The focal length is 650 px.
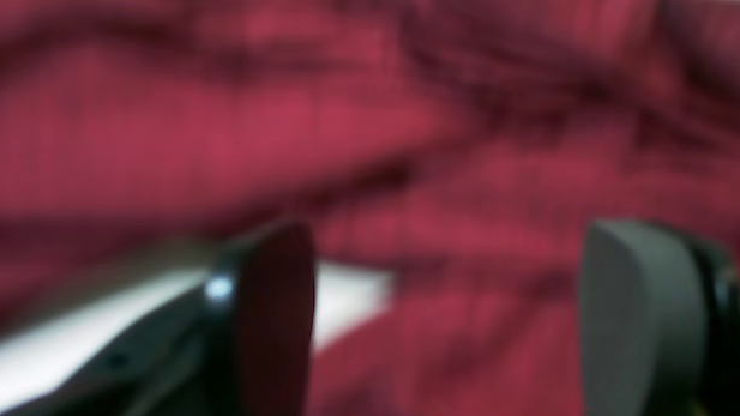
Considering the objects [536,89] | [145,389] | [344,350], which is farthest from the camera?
[536,89]

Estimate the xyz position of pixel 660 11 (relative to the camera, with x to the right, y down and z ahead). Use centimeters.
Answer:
(12.4, -8.3, 27.7)

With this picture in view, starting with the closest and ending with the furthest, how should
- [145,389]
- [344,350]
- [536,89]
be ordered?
[145,389]
[344,350]
[536,89]

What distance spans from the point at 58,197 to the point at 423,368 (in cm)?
12.0

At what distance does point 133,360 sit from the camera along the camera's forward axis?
7.9 cm

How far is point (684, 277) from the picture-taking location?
3.18 inches

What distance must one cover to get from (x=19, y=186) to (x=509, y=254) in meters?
0.150

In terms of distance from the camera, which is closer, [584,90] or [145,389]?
[145,389]

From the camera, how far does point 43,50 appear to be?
0.251 meters

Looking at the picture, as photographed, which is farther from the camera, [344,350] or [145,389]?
[344,350]

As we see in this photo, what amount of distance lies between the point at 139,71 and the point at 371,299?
11.9 centimetres

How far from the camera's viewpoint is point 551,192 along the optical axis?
0.763 ft

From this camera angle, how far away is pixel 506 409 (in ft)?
0.581

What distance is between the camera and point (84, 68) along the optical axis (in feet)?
0.815

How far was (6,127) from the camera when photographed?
226 millimetres

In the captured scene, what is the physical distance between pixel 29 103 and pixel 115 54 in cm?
3.6

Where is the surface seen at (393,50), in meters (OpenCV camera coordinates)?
(0.011, -0.062, 0.275)

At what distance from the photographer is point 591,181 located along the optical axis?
238 millimetres

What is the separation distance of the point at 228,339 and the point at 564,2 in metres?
0.229

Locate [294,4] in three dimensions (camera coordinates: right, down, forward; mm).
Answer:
(-29, -82, 288)

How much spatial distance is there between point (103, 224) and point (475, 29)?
156 mm

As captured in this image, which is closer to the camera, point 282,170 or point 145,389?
point 145,389

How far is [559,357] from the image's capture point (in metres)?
0.188
